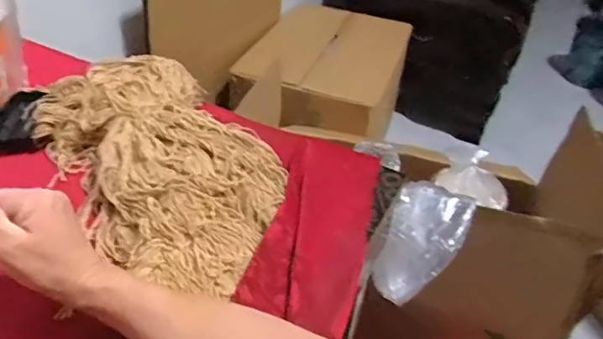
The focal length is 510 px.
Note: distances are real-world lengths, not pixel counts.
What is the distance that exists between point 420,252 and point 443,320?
0.853ft

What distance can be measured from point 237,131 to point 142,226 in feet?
0.535

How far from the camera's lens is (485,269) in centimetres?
86.4

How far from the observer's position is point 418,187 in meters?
0.841

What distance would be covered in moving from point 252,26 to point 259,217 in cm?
115.5

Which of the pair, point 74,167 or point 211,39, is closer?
point 74,167

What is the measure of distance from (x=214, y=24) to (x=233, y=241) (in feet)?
3.982

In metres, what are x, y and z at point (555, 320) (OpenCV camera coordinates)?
(0.443, 0.263, 0.893)

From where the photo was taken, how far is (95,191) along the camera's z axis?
569 mm

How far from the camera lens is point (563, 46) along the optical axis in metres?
2.580

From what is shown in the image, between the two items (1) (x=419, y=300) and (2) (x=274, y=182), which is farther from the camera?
(1) (x=419, y=300)

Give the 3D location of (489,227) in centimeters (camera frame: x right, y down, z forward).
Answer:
(29.9, 9.3, 81.7)

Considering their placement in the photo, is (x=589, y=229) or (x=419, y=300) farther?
(x=589, y=229)

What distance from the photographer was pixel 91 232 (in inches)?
21.16

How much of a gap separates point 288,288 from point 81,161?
0.319 m

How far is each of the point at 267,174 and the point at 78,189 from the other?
223 mm

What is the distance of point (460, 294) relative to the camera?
0.912 meters

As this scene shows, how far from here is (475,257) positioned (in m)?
0.852

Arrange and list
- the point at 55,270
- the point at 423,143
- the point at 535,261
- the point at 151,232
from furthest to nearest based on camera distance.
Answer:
1. the point at 423,143
2. the point at 535,261
3. the point at 151,232
4. the point at 55,270

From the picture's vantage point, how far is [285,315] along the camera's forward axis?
47.5 centimetres

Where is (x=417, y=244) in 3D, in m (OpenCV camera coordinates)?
(0.173, 0.112, 0.763)

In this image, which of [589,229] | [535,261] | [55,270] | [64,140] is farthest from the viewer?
[589,229]

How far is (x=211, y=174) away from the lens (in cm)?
53.7
